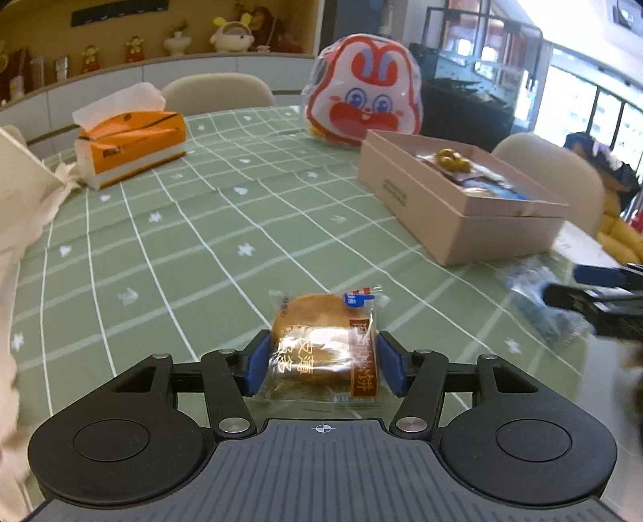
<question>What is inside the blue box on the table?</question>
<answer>The box is pink, not blue; it holds small packaged items.</answer>
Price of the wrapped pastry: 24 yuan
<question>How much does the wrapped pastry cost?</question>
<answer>24 yuan</answer>
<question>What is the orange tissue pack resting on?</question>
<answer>The table with the green cloth</answer>
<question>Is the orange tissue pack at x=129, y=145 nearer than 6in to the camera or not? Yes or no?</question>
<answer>No.</answer>
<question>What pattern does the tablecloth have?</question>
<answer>It has a grid of white lines on green, with small white shapes scattered between them.</answer>
